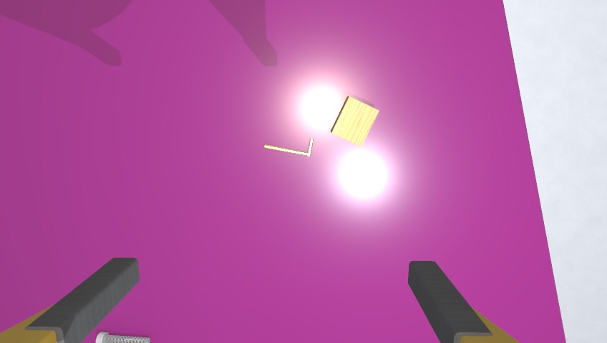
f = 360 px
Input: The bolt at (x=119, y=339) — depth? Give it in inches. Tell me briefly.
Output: Close to 14.5 inches.
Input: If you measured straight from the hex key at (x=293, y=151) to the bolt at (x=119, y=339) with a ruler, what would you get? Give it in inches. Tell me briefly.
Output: It comes to 10.4 inches.
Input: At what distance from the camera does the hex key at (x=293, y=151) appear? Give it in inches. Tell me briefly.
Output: The hex key at (x=293, y=151) sits about 13.2 inches away.
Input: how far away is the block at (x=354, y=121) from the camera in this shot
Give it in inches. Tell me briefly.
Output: About 12.3 inches.
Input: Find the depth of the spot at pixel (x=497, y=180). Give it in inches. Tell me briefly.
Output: It's about 13.3 inches away.
